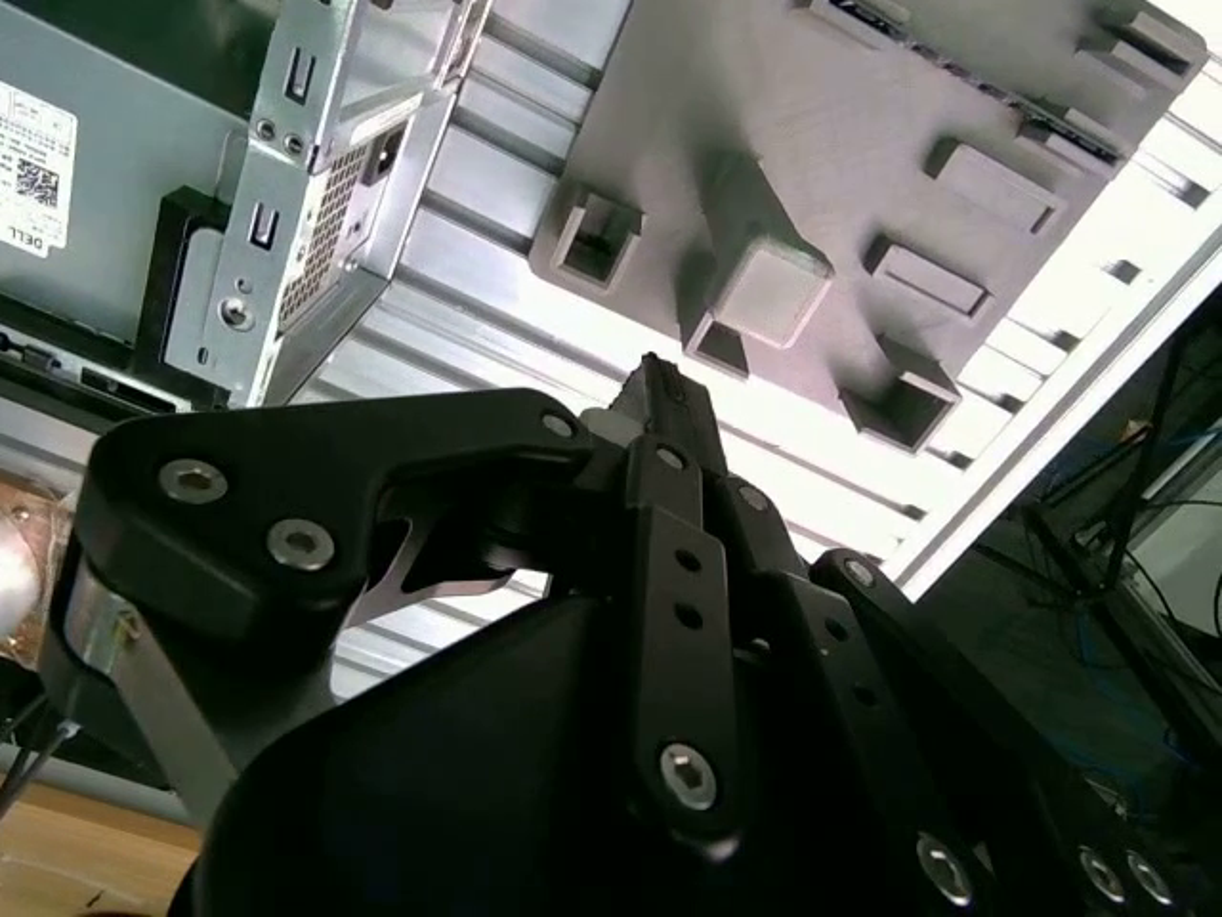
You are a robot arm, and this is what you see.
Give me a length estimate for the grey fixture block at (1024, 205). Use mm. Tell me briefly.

Somewhere around 59 millimeters.

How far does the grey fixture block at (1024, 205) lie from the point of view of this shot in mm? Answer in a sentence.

I'd estimate 322 millimeters.

